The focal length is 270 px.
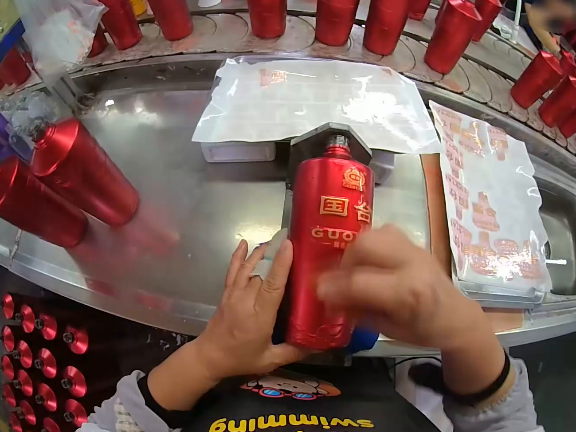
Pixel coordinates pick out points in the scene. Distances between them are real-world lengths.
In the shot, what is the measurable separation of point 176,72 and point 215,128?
0.869ft

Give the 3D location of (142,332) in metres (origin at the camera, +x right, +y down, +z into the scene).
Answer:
(-0.378, 0.300, 0.593)

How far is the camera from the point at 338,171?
0.25 metres

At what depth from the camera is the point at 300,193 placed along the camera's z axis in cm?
27.1

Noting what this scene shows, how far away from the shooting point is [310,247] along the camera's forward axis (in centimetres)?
24.7

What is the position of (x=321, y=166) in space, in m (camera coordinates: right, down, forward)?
(0.033, -0.049, 0.268)

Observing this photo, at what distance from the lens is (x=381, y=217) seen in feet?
1.27

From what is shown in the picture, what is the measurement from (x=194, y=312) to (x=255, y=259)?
0.13 m

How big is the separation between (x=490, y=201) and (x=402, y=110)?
24.4 centimetres

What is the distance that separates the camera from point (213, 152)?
0.38 m

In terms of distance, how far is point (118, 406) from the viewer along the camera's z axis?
20.5cm

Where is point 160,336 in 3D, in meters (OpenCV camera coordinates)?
(-0.342, 0.320, 0.625)

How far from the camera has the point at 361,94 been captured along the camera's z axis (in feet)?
1.28

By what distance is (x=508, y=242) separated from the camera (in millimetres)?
383

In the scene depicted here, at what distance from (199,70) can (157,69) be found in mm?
98

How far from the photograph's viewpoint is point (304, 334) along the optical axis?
0.777 feet
